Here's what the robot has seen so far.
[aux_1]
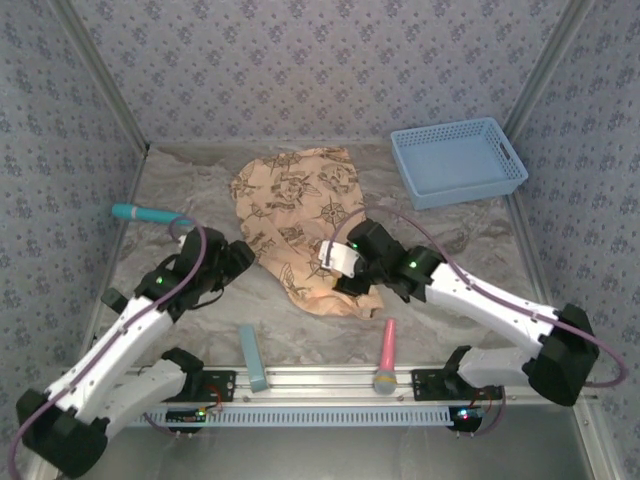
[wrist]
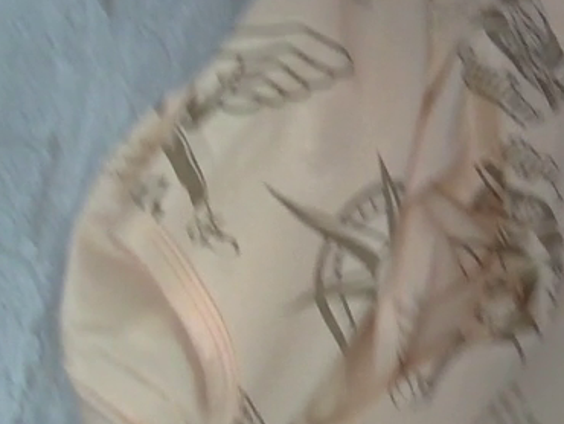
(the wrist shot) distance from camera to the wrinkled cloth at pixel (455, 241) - 10.1 inches
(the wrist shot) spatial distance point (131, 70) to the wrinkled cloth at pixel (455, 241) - 6.2 inches
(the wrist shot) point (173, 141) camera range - 9.1 inches
